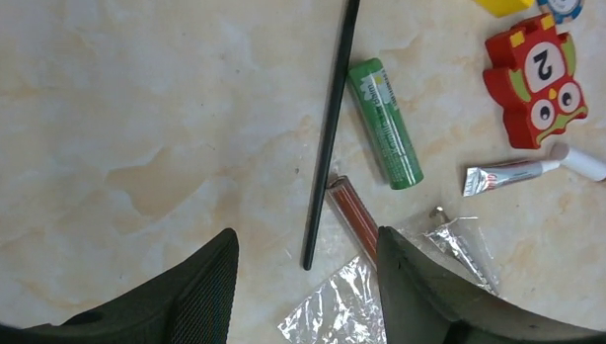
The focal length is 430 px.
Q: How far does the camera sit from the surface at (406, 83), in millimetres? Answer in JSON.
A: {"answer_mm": 237}
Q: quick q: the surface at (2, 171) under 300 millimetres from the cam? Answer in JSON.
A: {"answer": true}
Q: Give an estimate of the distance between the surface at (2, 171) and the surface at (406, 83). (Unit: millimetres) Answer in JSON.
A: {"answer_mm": 198}
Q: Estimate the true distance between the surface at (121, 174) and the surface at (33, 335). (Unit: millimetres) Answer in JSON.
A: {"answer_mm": 161}
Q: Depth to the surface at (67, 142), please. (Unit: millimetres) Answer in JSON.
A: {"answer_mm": 184}
